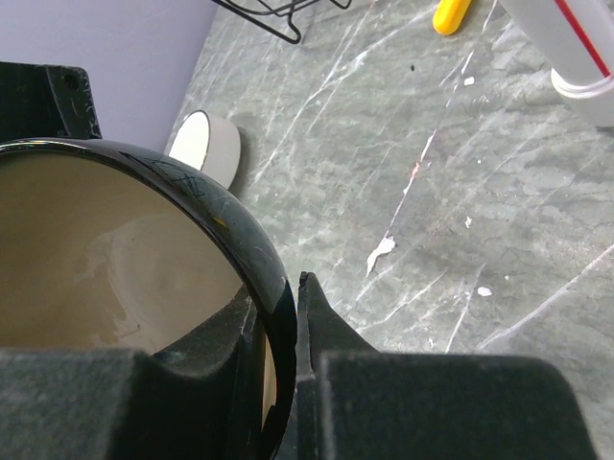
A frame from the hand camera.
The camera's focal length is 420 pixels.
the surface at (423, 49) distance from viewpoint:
13 in.
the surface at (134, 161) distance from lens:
4 in.
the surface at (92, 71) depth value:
25 in.
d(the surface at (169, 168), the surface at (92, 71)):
26 in.
